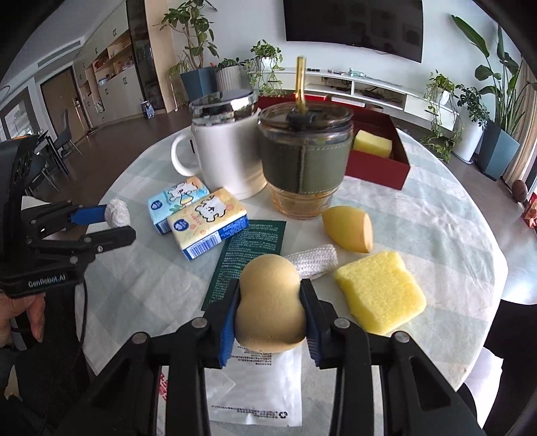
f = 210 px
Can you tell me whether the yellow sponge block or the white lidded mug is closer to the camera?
yellow sponge block
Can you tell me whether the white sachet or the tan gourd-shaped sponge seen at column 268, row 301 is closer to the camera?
tan gourd-shaped sponge
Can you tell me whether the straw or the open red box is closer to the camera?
straw
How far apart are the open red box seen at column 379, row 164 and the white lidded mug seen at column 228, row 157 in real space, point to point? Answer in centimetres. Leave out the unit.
18.8
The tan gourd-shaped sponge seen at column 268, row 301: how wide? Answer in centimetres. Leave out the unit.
3.1
